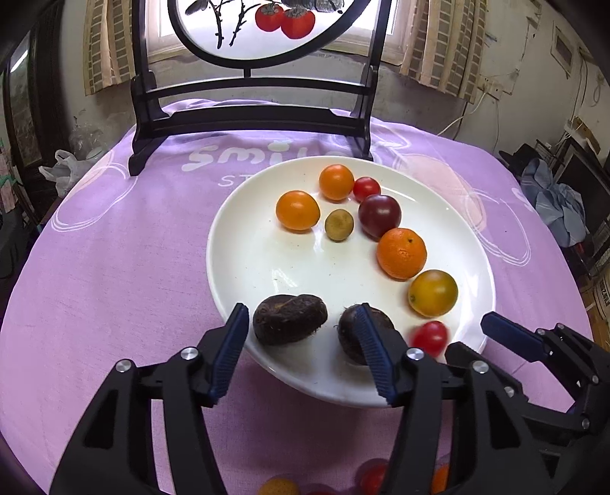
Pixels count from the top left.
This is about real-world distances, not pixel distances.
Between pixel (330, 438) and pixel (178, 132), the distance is forty-two centimetres.
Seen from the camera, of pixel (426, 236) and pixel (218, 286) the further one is pixel (426, 236).
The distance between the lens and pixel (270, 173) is twenty-three centimetres.
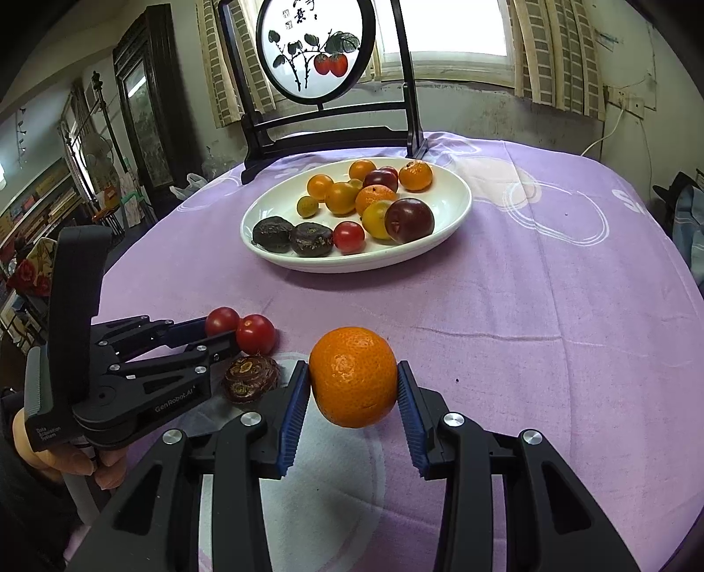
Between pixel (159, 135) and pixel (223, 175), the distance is one hundred thirteen centimetres.
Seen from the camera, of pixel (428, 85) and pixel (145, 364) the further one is pixel (428, 85).
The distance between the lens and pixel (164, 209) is one hundred forty-four centimetres.
